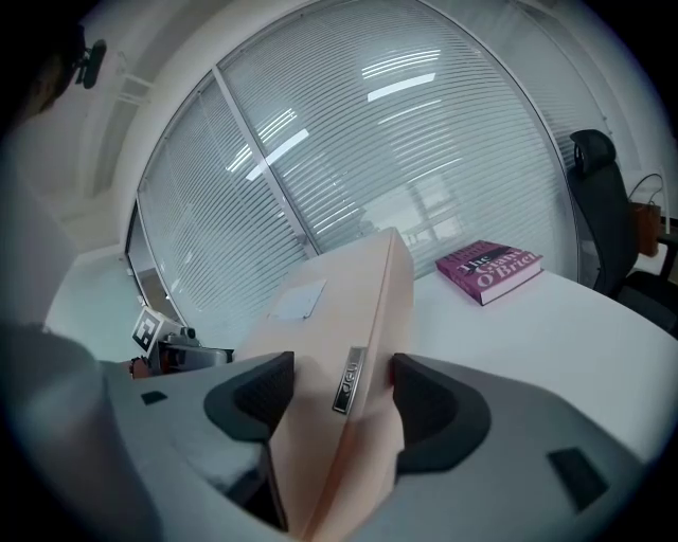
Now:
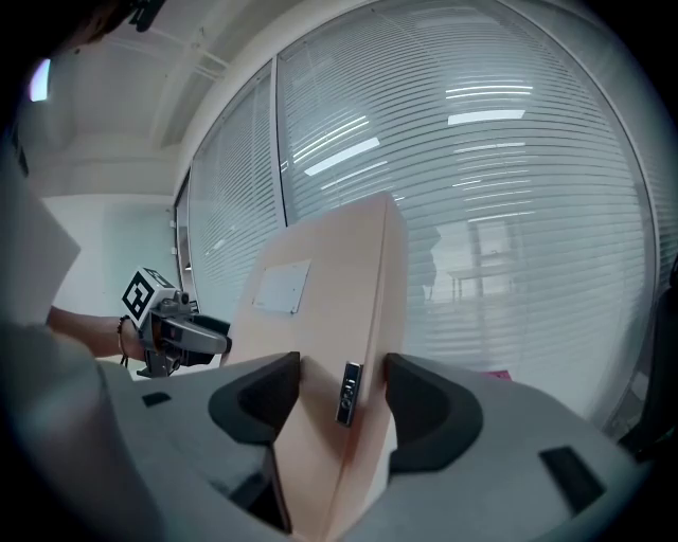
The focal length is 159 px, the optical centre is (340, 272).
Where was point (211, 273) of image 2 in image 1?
[201, 291]
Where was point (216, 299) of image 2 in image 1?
[215, 314]
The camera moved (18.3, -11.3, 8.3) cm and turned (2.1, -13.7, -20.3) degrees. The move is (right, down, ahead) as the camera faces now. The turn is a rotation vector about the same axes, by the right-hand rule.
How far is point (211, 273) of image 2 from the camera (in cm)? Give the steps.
Match in image 1: (201, 291)
Lens distortion: too large to triangulate
Estimated depth ≈ 77.8 cm
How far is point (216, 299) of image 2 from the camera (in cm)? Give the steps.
Match in image 1: (215, 314)
Lens distortion: too large to triangulate
Estimated depth ≈ 77.6 cm
